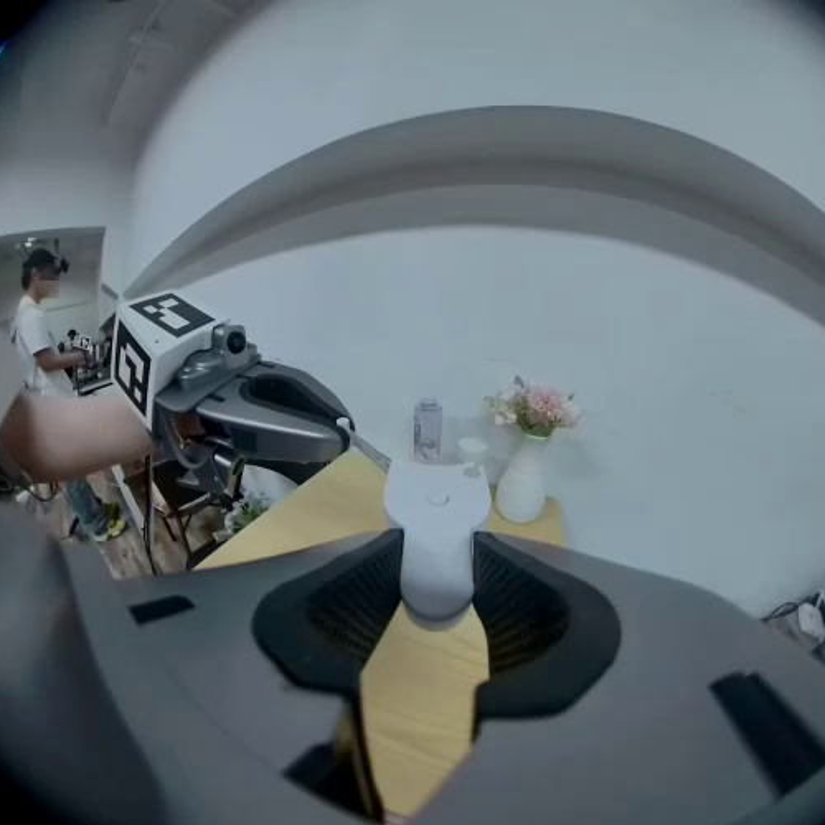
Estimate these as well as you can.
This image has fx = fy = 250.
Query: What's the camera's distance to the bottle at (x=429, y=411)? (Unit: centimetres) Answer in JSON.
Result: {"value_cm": 51.3}
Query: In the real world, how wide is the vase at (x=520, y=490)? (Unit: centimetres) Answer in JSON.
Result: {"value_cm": 8.1}
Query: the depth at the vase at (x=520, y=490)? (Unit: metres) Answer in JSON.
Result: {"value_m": 0.465}
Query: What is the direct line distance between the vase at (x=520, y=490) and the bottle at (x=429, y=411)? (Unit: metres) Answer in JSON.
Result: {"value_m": 0.242}
